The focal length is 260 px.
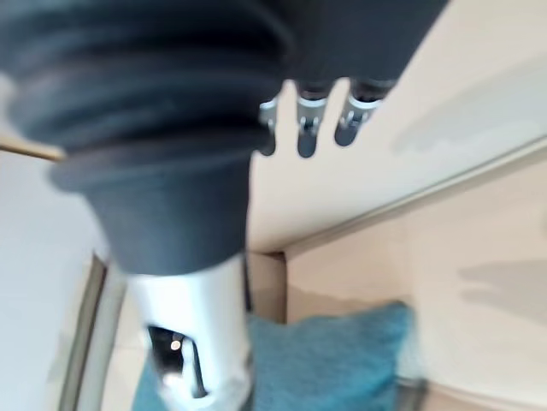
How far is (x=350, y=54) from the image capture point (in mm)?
73

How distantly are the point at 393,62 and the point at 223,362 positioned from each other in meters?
0.111

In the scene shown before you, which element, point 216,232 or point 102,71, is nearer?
point 102,71

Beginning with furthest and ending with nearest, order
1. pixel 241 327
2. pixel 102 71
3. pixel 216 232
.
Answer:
1. pixel 241 327
2. pixel 216 232
3. pixel 102 71

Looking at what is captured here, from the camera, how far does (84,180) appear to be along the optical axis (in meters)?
0.055

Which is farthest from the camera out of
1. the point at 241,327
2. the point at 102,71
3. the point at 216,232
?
the point at 241,327

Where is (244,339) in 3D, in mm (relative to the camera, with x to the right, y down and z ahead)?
(-7, 45, 93)

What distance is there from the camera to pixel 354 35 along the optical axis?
6.6cm

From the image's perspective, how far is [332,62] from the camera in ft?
0.245

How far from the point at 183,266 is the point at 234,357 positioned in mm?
46

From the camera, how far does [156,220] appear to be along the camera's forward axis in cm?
6.1

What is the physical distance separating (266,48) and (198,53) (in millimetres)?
18

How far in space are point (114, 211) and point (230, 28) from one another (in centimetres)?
4.7

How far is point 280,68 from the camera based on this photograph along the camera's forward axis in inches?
2.40

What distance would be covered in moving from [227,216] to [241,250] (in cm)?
1.3

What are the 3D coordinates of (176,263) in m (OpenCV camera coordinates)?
(-0.023, 0.012, 0.066)

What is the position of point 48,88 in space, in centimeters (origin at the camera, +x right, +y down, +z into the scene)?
(-4.0, -2.3, 4.7)

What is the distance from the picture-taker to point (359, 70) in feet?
0.265

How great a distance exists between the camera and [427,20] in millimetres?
65

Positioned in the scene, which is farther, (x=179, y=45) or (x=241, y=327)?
(x=241, y=327)

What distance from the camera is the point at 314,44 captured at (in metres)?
0.066

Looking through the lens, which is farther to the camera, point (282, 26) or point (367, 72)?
point (367, 72)

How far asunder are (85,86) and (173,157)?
0.061 feet
